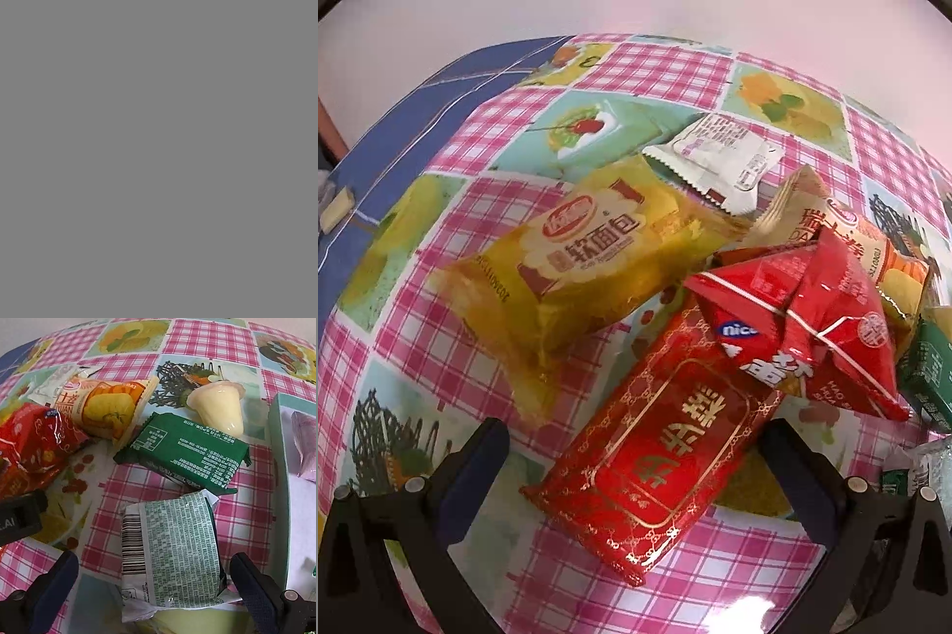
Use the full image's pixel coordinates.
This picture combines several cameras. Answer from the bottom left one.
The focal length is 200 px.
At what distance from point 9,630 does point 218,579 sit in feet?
0.303

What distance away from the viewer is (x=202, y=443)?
0.401 ft

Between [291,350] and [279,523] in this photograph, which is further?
[291,350]

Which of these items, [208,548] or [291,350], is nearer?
[208,548]

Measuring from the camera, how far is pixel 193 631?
0.304 feet

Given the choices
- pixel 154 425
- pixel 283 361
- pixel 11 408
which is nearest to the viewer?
pixel 154 425

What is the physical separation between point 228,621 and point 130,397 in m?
0.165

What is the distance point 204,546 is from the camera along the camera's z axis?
9.3 centimetres

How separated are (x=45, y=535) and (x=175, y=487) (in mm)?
104

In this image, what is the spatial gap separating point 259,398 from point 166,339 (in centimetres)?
15.5

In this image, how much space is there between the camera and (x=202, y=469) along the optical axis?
113mm

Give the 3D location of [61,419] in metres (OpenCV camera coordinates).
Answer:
(-0.071, -0.044, 0.134)

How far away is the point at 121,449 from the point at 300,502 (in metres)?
0.132

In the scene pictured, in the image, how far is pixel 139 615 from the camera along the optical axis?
90 mm

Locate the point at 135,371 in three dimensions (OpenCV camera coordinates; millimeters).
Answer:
(-24, -120, 205)

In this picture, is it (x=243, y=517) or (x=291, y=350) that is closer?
(x=243, y=517)

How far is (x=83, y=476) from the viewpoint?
15.0 cm

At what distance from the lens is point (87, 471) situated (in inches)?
5.97

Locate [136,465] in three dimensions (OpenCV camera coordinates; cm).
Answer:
(-1.6, -0.8, 14.9)

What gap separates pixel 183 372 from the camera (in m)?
0.196

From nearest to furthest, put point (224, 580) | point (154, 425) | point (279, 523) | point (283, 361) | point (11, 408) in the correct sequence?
point (224, 580) → point (279, 523) → point (154, 425) → point (11, 408) → point (283, 361)

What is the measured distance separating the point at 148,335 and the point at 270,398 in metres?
0.196

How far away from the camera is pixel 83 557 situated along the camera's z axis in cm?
12.1
